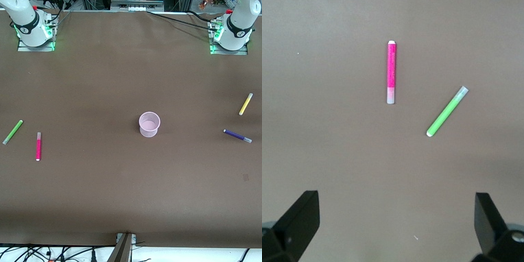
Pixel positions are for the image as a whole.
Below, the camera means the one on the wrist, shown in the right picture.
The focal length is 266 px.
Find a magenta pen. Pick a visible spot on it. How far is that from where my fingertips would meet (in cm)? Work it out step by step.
Where the fingertips would meet: pixel (399, 199), depth ≈ 16.4 cm
Magenta pen: pixel (391, 72), depth ≈ 56.7 cm
Forward = object depth − fingertip depth = 56.7 − 16.4 = 40.3 cm
Right of the fingertips ≈ -4.3 cm
Down from the fingertips ≈ -12.3 cm
Straight-line distance = √(forward² + right² + down²) = √(40.3² + (-4.3)² + (-12.3)²) = 42.4 cm
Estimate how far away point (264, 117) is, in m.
0.601
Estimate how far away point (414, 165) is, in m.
0.607
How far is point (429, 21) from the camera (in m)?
0.549
